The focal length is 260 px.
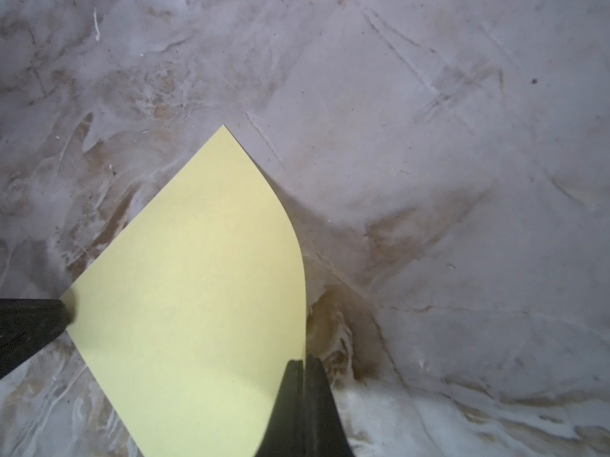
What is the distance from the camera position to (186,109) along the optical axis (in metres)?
0.14

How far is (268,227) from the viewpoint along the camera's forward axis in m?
0.13

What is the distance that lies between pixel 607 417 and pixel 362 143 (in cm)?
14.7

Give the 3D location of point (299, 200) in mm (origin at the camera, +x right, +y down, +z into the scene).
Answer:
(-3, -13, 126)

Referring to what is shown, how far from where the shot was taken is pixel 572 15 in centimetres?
10.6

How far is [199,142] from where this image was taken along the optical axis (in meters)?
0.14

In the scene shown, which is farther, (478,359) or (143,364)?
(143,364)

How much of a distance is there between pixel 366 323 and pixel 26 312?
0.554 feet

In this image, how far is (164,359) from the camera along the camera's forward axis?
0.14 m

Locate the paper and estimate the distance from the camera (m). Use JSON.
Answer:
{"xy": [190, 297], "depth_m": 0.134}

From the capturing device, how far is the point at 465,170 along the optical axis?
0.11 meters

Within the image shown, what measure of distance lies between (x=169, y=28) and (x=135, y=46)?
22 mm

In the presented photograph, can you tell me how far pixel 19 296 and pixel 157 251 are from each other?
0.326 feet

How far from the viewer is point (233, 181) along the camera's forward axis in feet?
0.43

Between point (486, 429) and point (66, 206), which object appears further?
point (66, 206)

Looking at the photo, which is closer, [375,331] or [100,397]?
[375,331]

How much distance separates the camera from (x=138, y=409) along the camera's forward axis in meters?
0.14

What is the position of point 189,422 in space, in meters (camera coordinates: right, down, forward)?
(-0.060, 0.095, 0.135)
